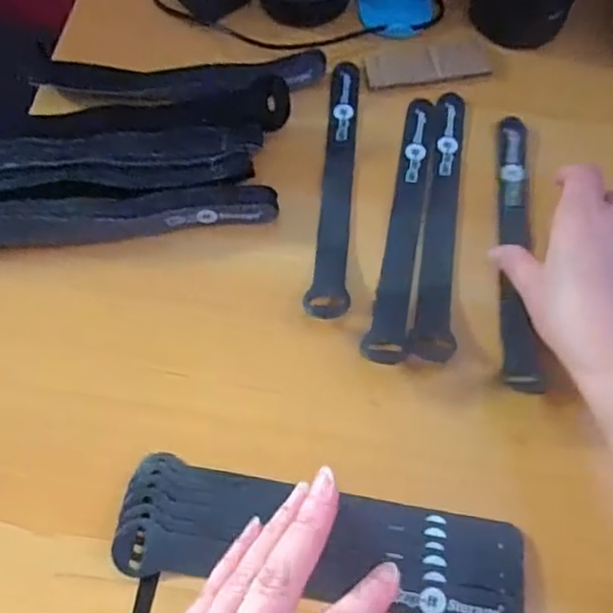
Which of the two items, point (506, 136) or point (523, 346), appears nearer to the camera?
point (523, 346)

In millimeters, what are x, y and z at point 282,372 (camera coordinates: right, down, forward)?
(-14, 39, 376)

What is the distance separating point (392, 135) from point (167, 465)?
0.26m

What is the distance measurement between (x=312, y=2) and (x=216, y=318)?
0.27 m

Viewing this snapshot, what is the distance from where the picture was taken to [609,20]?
19.52 inches

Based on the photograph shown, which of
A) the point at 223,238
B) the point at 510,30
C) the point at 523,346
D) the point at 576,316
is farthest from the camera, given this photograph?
the point at 510,30

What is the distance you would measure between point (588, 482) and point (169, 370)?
0.24 m

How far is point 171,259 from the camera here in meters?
0.40

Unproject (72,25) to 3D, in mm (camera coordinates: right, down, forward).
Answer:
(-179, -215, 487)

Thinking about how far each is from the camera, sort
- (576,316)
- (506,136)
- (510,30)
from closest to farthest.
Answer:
1. (576,316)
2. (506,136)
3. (510,30)

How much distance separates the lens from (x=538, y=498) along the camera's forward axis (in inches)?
12.98

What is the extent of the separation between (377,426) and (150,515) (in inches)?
5.02

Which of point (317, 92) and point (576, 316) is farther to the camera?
point (317, 92)

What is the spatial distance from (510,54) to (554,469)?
0.32 meters

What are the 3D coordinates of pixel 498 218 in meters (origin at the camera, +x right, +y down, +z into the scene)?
(0.123, -0.056, 0.410)

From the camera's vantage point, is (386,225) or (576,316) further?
(386,225)

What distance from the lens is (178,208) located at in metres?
0.40

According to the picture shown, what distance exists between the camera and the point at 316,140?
0.43 metres

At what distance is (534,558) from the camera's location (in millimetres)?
319

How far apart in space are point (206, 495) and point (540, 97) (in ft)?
1.16

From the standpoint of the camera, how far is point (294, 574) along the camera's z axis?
0.811 ft

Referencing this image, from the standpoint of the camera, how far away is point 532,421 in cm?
34.6

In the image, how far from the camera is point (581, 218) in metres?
0.33
